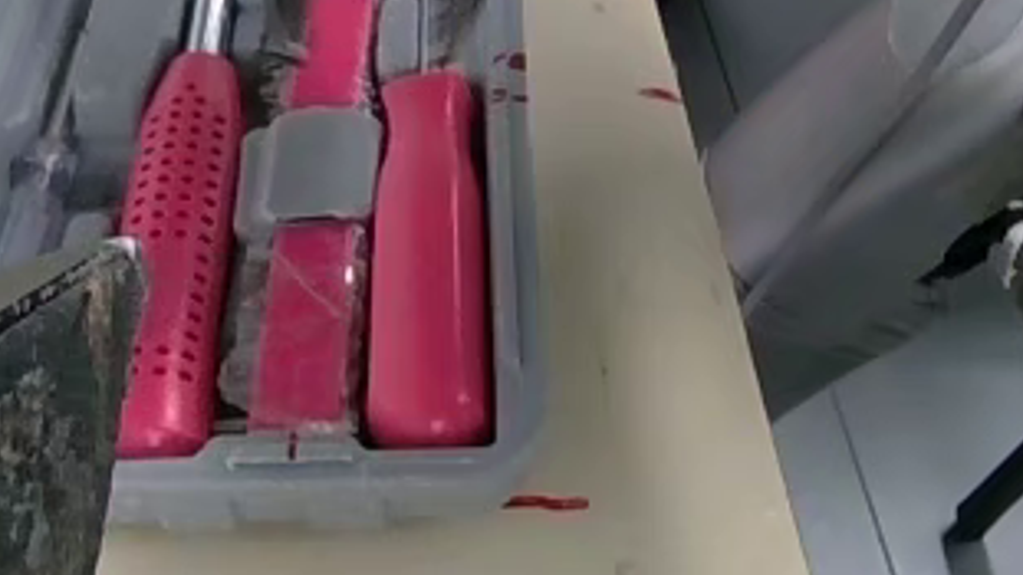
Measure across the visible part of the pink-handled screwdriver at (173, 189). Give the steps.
Physical size ≈ 1.9 cm
Edges: (129, 185), (230, 195)
Size in pixels = √((230 - 129)² + (195 - 185)²) = 101 px
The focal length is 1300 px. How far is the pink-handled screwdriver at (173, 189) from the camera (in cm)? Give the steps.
Distance = focal length × physical size / size in pixels = 1300 × 1.9 / 101 = 24.5 cm
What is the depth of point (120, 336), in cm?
9.8
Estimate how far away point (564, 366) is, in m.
0.242
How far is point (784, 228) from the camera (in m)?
0.439
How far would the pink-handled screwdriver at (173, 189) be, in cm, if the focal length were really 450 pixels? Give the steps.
Distance = focal length × physical size / size in pixels = 450 × 1.9 / 101 = 8.5 cm
